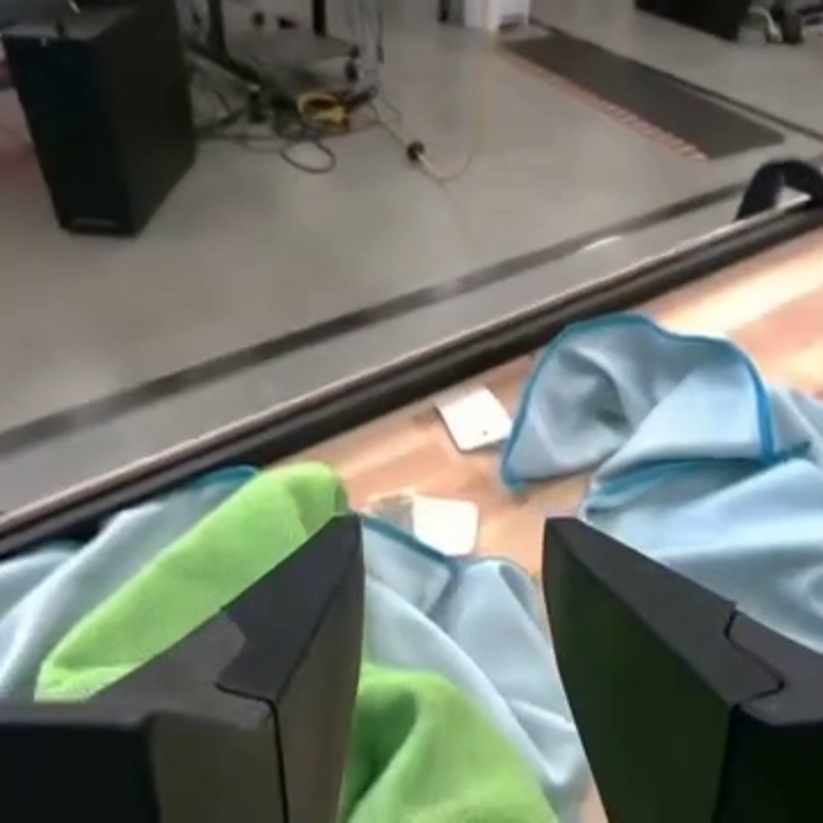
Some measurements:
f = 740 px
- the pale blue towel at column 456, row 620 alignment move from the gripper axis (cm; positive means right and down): [2, 15]
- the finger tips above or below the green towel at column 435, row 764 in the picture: above
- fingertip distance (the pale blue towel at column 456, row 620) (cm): 24
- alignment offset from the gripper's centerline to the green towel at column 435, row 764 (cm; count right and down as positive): [1, 14]
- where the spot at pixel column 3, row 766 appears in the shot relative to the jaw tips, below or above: below
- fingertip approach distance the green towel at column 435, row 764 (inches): 4
